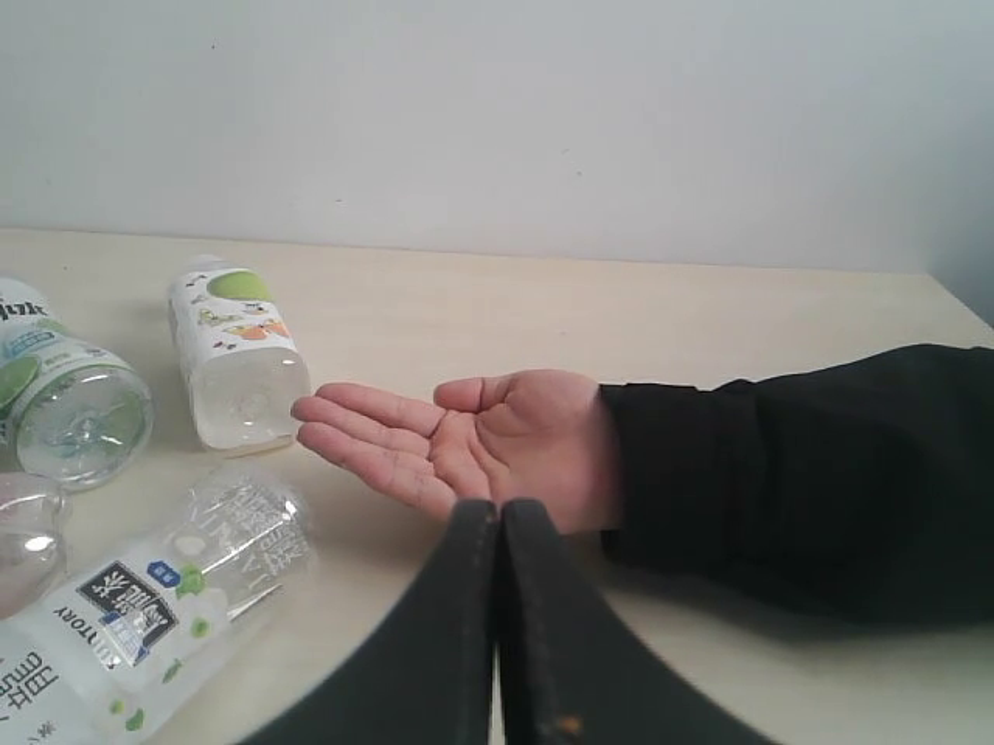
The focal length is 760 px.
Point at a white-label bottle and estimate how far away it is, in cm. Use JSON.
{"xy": [233, 349], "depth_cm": 41.1}
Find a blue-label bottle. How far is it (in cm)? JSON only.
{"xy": [142, 613], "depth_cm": 26.8}
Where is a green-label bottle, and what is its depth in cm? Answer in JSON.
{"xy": [70, 412], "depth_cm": 38.0}
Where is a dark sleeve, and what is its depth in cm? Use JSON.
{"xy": [777, 466], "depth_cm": 31.3}
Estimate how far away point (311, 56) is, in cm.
59.6
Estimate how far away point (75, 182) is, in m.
0.65
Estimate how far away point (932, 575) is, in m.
0.30
